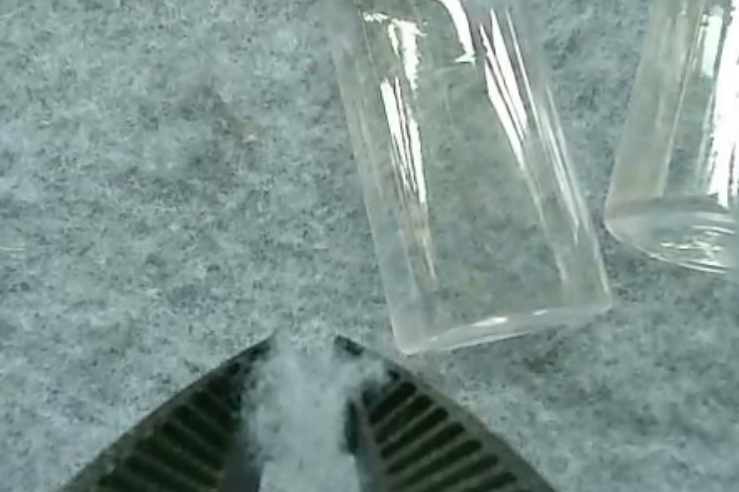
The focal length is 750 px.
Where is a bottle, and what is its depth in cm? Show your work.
Pixel: (487, 252)
Endpoints: (347, 114), (544, 70)
Size in pixels = √((544 − 347)² + (114 − 70)²) = 202 px
Actual size ≈ 4.8 cm
Depth = focal length × actual size / size in pixels = 750 × 4.8 / 202 = 17.8 cm
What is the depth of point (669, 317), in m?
0.17
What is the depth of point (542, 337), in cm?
16.7
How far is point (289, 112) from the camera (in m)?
0.18
